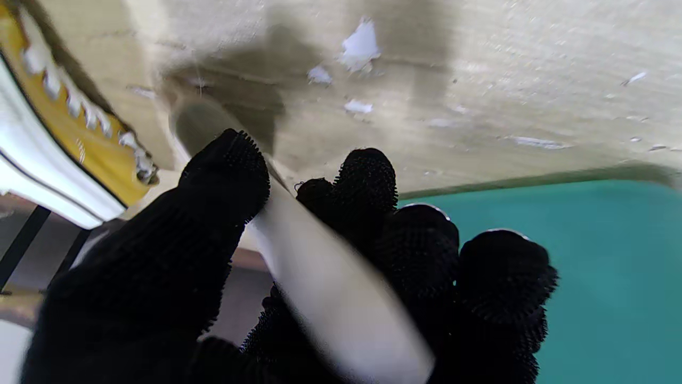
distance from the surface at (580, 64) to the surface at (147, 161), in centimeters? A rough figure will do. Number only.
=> 28
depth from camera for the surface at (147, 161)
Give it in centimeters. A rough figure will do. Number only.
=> 24
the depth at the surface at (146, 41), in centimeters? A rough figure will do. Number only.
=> 14
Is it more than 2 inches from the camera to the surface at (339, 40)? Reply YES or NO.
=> YES
